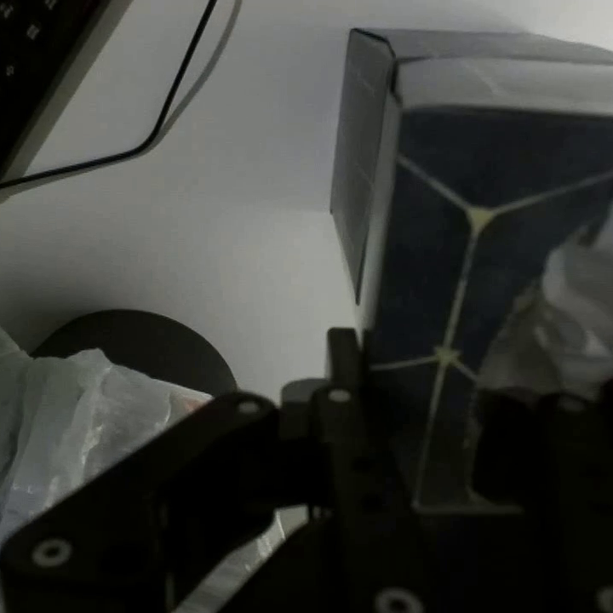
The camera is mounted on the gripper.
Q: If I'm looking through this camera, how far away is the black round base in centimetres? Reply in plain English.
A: 41.3 centimeters, roughly.
